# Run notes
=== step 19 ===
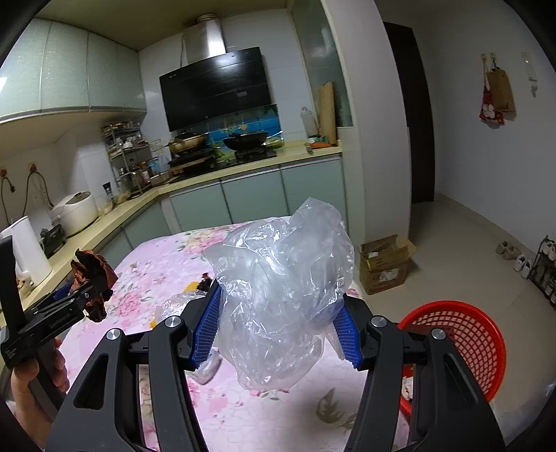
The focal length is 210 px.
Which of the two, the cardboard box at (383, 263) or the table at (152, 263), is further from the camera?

cardboard box

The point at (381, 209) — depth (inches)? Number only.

42.4

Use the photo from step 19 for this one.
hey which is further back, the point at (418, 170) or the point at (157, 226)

point at (418, 170)

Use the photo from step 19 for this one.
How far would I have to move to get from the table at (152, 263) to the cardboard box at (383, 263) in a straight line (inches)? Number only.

42.1

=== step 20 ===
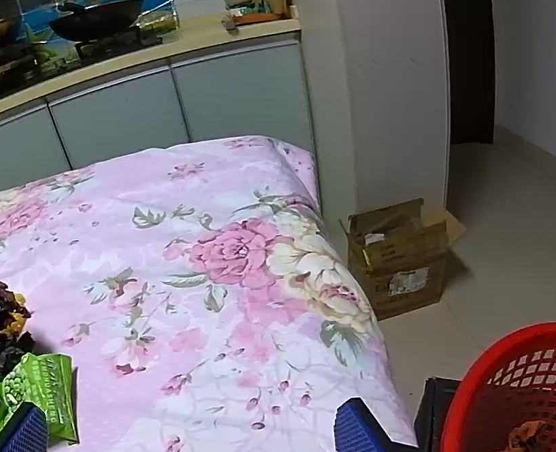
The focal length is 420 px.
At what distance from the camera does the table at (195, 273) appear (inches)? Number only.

11.4

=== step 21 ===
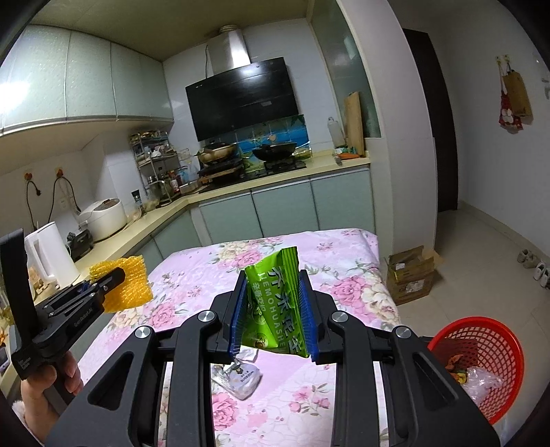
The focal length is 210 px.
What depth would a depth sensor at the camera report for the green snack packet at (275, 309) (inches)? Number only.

4.0

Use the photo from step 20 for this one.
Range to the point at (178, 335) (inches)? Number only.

9.6

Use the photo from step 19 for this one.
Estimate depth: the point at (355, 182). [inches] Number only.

43.3

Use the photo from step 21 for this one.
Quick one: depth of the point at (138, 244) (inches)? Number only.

31.9

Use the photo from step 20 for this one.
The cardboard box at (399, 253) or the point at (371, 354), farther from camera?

cardboard box at (399, 253)

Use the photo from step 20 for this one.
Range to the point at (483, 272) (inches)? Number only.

51.2

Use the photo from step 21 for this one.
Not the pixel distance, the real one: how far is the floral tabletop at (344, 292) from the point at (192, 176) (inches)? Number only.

65.8

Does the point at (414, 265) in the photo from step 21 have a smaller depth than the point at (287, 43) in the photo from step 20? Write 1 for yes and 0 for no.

1

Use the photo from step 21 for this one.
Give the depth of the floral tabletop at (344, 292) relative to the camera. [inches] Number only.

14.2

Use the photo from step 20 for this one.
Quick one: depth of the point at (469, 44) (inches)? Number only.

76.7

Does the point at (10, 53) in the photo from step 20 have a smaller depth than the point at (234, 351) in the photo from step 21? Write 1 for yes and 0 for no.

0

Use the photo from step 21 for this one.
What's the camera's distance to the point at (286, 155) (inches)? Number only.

56.6

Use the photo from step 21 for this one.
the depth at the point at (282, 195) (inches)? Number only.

49.7

